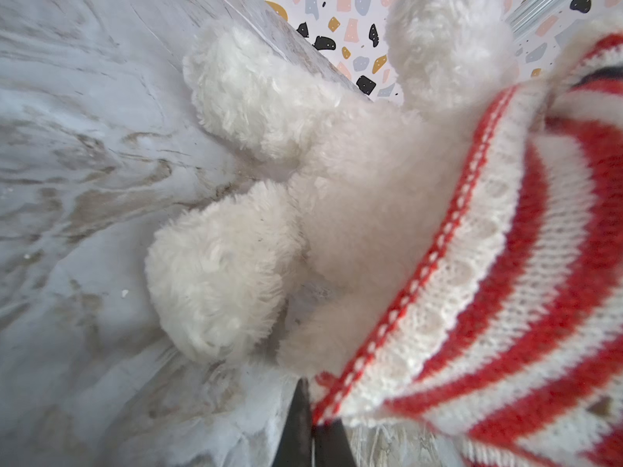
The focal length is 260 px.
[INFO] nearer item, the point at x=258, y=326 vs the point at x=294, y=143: point at x=258, y=326
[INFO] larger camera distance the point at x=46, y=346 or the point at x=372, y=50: point at x=372, y=50
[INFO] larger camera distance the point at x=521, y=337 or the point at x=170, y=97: point at x=170, y=97
